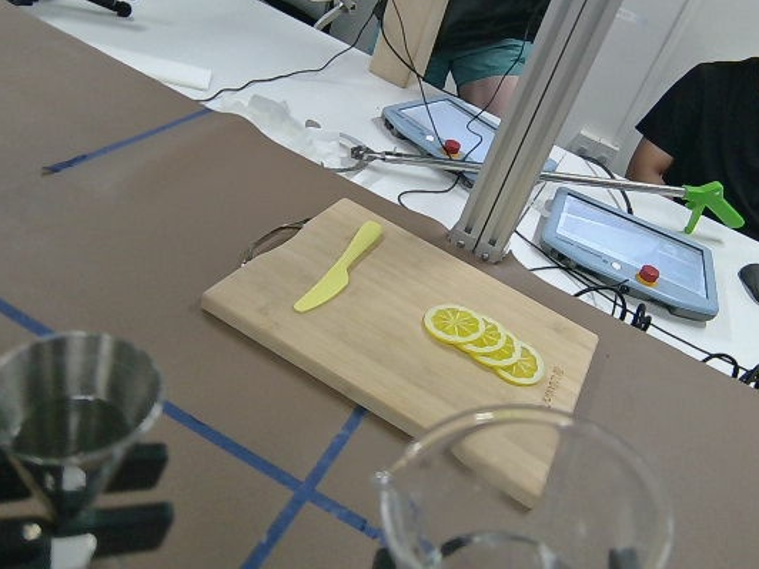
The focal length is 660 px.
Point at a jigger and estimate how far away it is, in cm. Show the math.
Position in the image: (59, 425)
Endpoints: (29, 344), (121, 464)
Apparent span = √((121 - 29)² + (464 - 344)²) = 151 px
Real span ≈ 5.9 cm
Distance = focal length × real span / apparent span = 660 × 5.9 / 151 = 25.8 cm
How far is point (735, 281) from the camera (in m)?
1.199
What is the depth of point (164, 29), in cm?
126.9
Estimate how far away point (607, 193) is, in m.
1.283
